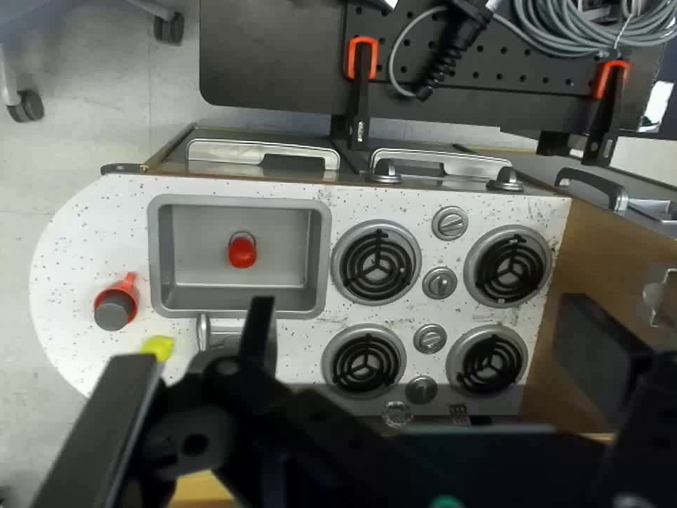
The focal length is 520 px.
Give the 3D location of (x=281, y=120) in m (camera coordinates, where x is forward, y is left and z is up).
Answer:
(1.207, 0.135, 0.313)

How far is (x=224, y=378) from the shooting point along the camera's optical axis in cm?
10.9

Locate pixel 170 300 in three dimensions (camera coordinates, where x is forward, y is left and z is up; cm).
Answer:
(76.1, 24.9, -6.9)

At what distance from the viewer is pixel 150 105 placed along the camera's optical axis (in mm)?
1164

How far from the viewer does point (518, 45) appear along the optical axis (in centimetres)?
59.3

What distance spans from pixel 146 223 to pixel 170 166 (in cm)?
8.8

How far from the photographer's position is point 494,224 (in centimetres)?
78.7

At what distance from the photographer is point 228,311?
0.755 m

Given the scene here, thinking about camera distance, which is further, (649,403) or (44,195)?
(44,195)

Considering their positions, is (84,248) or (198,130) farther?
(198,130)

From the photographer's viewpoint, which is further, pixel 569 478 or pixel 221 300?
pixel 221 300

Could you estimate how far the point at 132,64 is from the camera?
1.131m

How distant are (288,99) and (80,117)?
2.689 ft

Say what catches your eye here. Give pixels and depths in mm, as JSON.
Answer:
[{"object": "sink", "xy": [190, 247], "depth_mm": 792}]

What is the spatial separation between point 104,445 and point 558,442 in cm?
7.9

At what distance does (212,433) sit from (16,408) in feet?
5.259

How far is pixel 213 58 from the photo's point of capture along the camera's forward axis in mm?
511

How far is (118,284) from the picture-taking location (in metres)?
0.731
